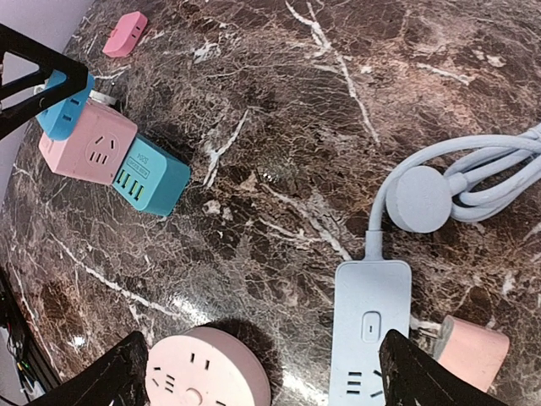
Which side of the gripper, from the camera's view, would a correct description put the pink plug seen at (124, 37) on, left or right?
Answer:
Left.
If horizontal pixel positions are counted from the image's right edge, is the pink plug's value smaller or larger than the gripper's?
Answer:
Larger.
